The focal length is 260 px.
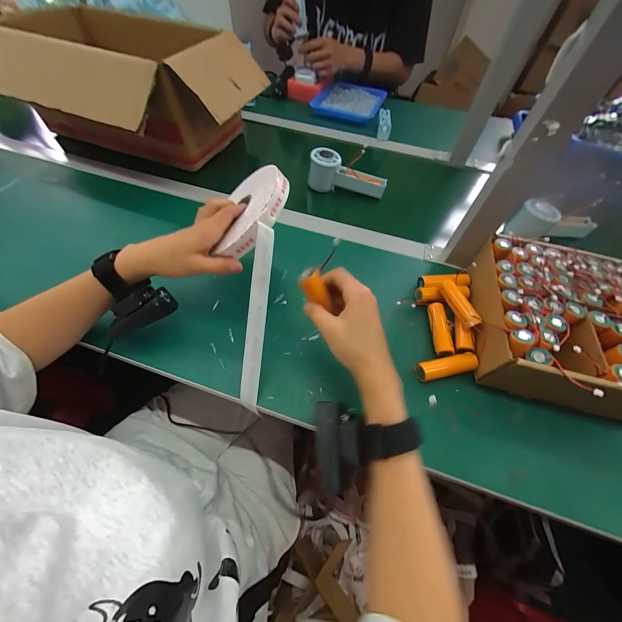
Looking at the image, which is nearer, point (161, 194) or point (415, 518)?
point (415, 518)

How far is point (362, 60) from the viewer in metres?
0.724

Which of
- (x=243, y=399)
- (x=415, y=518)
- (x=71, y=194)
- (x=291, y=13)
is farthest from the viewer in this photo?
(x=291, y=13)

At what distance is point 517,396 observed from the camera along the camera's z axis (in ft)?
1.025

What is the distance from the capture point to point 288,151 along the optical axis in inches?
29.54

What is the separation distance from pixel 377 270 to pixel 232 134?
0.458 meters

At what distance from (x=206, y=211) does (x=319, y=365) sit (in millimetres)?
230

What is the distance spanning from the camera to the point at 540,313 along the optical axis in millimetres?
293

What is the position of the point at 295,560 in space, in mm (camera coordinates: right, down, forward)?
(-34, 541, 572)

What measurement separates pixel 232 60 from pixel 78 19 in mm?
374

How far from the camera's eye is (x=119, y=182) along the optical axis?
19.96 inches

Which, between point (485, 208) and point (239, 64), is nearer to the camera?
point (485, 208)

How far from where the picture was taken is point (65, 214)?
47.6 centimetres

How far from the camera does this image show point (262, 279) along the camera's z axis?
28.1 cm

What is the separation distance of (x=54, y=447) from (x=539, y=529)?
1.232 meters

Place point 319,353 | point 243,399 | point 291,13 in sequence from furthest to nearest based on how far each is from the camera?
point 291,13 → point 319,353 → point 243,399

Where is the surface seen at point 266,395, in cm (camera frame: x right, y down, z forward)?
(-5.1, 9.6, 30.2)

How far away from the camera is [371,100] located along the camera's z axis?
747 mm

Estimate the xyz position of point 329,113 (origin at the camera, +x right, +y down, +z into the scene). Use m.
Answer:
(0.048, -0.508, 0.678)

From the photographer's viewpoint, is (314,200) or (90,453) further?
(314,200)

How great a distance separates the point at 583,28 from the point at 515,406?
1.198 ft

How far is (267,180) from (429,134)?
71.2cm
